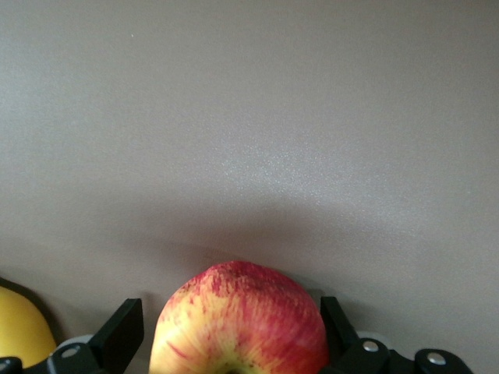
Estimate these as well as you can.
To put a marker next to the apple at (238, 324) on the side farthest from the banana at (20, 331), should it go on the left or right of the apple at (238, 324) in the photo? Right
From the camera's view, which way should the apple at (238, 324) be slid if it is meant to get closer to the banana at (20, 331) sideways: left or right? Left
